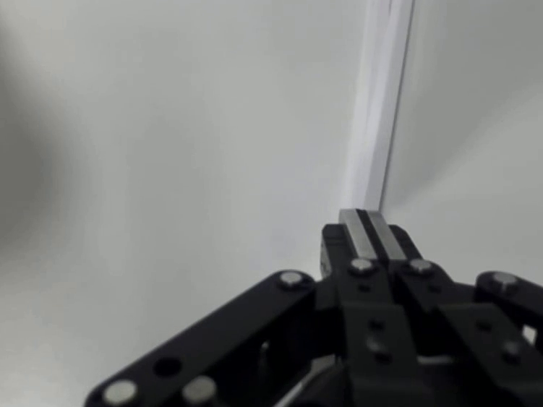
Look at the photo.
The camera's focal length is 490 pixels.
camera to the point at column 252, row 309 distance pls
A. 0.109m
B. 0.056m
A. 0.109m
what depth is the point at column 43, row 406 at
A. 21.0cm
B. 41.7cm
A. 21.0cm
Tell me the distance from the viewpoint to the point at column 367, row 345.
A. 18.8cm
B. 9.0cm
B. 9.0cm
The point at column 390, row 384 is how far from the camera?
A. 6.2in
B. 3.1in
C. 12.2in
B. 3.1in
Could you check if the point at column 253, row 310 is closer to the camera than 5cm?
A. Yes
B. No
B. No
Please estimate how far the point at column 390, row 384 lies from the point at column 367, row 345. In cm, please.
1.1cm.
